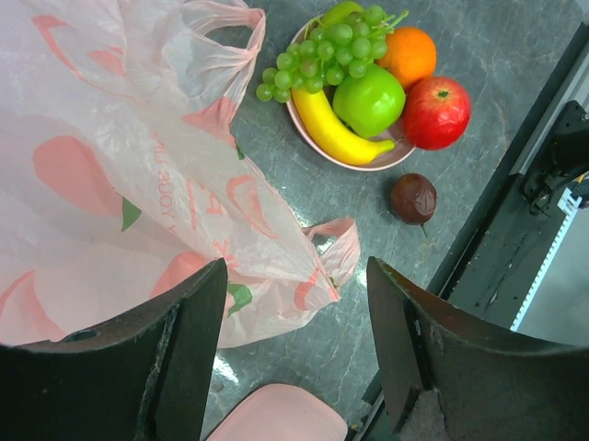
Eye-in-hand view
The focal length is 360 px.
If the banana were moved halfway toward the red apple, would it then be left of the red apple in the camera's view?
Yes.

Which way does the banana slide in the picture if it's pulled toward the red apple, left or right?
Right.

